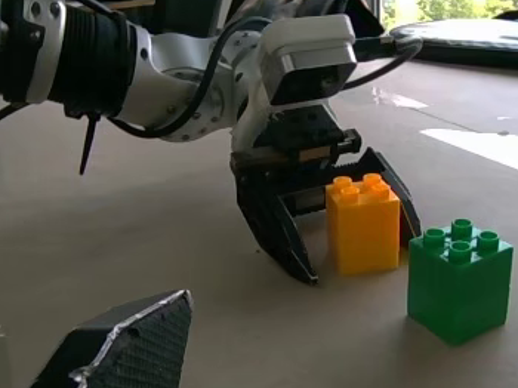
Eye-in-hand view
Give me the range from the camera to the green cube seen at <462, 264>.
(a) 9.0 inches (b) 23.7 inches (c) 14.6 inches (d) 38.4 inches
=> a
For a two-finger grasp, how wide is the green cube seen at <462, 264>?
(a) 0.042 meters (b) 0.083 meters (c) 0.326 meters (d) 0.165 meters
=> a
